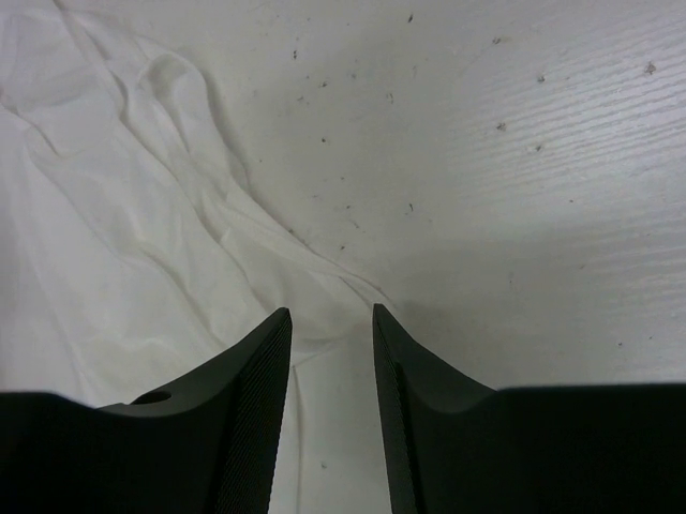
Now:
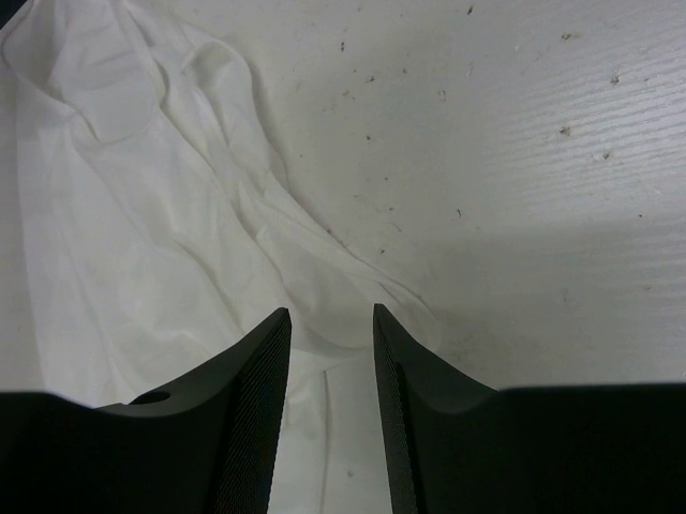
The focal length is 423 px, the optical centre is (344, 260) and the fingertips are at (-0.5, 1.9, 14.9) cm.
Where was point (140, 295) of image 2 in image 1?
[108, 305]
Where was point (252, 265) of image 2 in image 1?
[218, 268]
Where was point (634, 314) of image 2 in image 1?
[571, 291]
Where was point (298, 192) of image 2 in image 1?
[259, 195]
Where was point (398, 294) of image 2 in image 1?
[359, 287]
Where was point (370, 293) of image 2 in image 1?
[333, 289]
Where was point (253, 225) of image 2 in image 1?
[217, 229]
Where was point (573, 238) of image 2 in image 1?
[515, 225]
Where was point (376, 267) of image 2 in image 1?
[337, 263]
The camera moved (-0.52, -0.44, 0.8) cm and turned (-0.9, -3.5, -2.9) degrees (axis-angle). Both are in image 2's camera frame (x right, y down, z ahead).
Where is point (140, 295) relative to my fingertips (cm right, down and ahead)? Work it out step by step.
In image 1: (108, 305)
Lens distortion: small
Without the rotation = (108, 305) rotated by (0.9, 3.5, 2.9) degrees = (139, 286)
Disparity in y = 286 − 295 = -9 px, too small to triangulate
Estimated depth ≈ 26.2 cm
Right of the camera = (x − centre x) × depth ÷ focal length = (140 − 344) × 26.2 ÷ 423 = -12.6 cm
Down from the camera = (y − centre y) × depth ÷ focal length = (295 − 260) × 26.2 ÷ 423 = 2.2 cm
Offset = (right, down, depth) − fingertips = (-12.6, 2.2, 26.2) − (-0.5, 1.9, 14.9) = (-12.1, 0.3, 11.3) cm
Would closing now pinch that exact spot? no
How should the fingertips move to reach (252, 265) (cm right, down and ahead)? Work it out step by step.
In image 1: (218, 268)
Lens distortion: small
Without the rotation = (218, 268) rotated by (0.9, 3.5, 2.9) degrees = (246, 256)
Disparity in y = 256 − 265 = -9 px, too small to triangulate
Estimated depth ≈ 21.3 cm
Right of the camera = (x − centre x) × depth ÷ focal length = (252 − 344) × 21.3 ÷ 423 = -4.6 cm
Down from the camera = (y − centre y) × depth ÷ focal length = (265 − 260) × 21.3 ÷ 423 = 0.3 cm
Offset = (right, down, depth) − fingertips = (-4.6, 0.3, 21.3) − (-0.5, 1.9, 14.9) = (-4.1, -1.6, 6.4) cm
Would closing now pinch that exact spot? no
